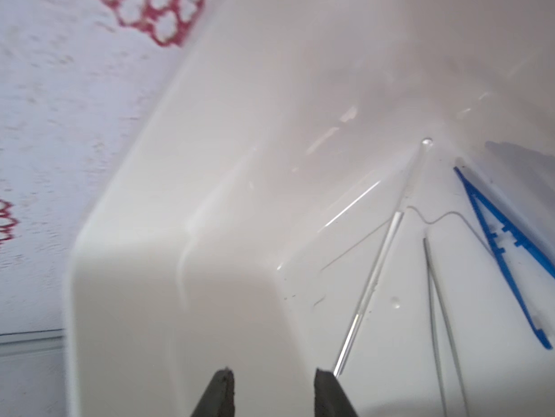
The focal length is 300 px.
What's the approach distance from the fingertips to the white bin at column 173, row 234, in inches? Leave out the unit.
4.7

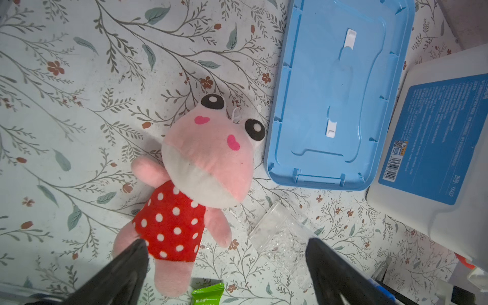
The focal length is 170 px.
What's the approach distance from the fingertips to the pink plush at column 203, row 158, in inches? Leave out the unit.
3.1

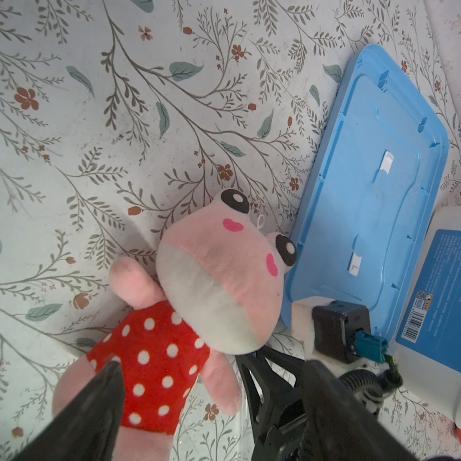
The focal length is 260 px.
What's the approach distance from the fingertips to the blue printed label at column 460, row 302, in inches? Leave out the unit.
8.0

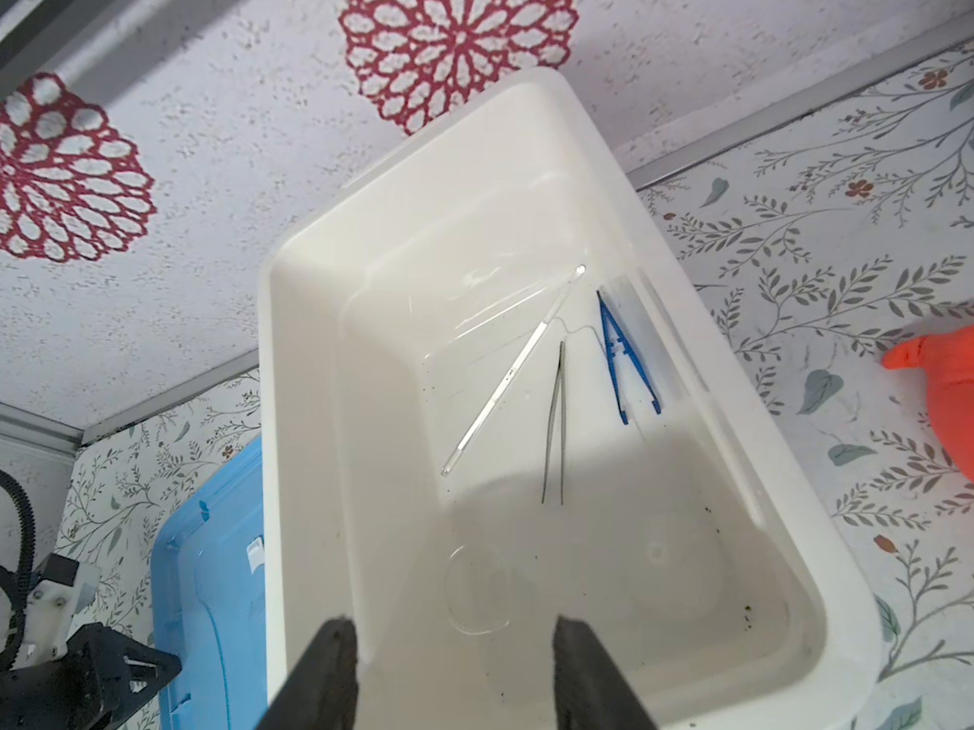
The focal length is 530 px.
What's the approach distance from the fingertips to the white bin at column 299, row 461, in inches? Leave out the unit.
7.4

